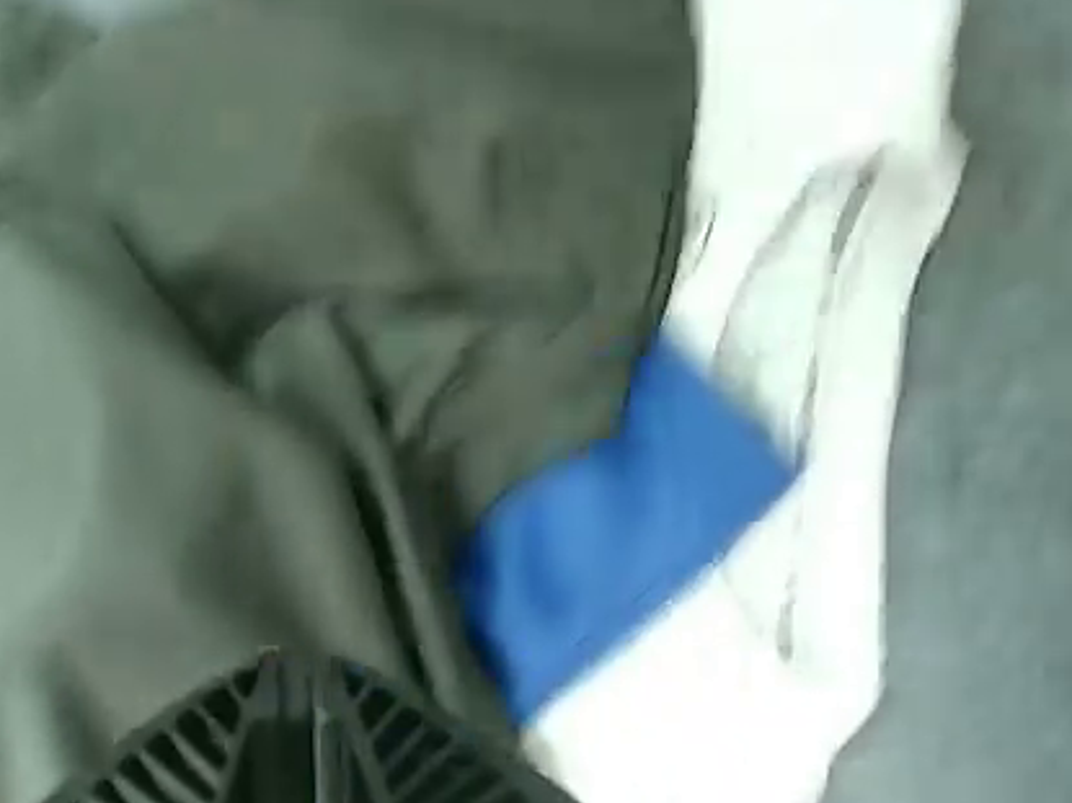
camera depth of the dark olive shirt at (73,378) = 23.3 centimeters.
the blue shirt at (618,520) size along longest axis = 7.8 centimeters.
sensor-to-white shirt at (822,174) distance = 25.4 centimeters.
the blue shirt at (618,520) z-depth = 25.5 centimeters.
gripper opening for the blue shirt at (618,520) = 4.0 centimeters.
